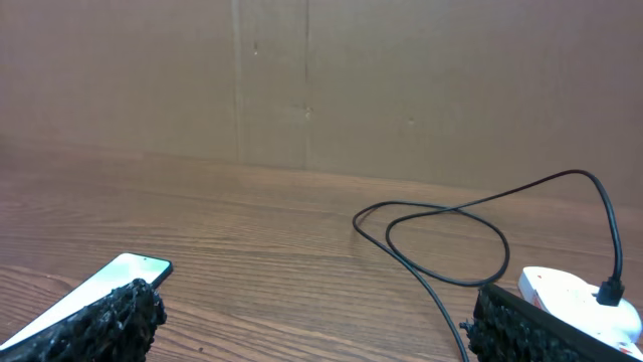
### How far is the spot at pixel (161, 262) beyond the spot at pixel (400, 328) as seen from the camera? Measure in cm. Just the number.
7.0

### The spot at pixel (354, 38) is how far from the camera? Measure in cm. Just the number.
55.5

### Relative to the camera, is the spot at pixel (239, 260) nearer than the spot at pixel (220, 87)? Answer yes or no.
yes

